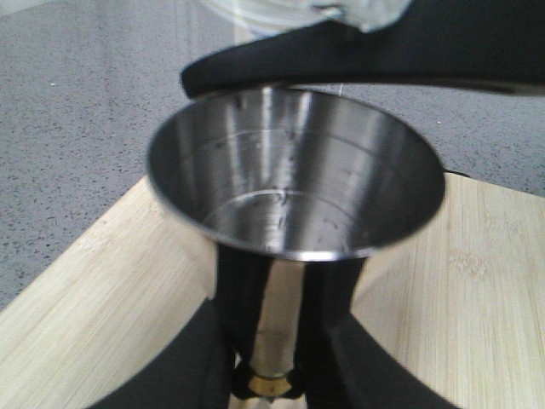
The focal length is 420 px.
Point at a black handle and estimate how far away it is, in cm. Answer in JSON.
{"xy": [478, 44], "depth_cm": 6.1}
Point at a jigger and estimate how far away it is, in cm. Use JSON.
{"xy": [301, 182], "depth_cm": 11.4}
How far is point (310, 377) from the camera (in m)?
0.09
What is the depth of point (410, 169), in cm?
8.8
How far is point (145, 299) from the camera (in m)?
0.18
